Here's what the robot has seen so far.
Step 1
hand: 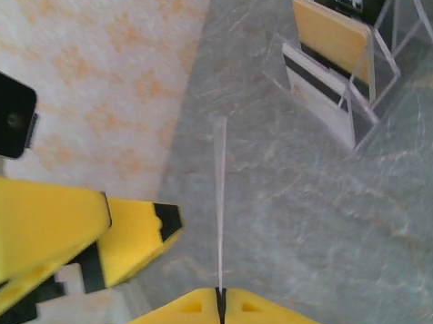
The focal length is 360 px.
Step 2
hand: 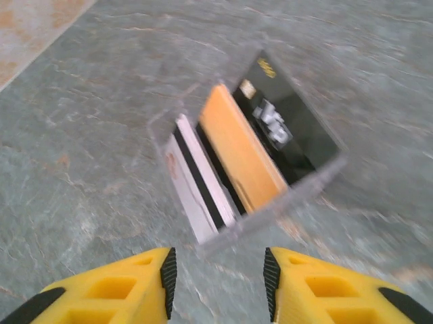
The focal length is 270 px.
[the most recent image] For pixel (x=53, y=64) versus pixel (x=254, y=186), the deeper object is pixel (x=53, y=64).
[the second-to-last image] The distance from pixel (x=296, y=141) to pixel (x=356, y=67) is 4 inches.
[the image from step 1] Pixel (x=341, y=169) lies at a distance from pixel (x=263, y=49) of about 7 inches.
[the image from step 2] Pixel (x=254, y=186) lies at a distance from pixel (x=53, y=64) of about 13 inches.
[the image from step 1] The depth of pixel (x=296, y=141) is 13 inches.
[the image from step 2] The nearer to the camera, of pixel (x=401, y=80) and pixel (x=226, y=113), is pixel (x=226, y=113).
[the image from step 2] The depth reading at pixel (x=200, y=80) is 10 inches.
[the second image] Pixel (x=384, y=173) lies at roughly 7 inches from the camera.
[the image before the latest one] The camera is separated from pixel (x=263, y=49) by 16 inches.
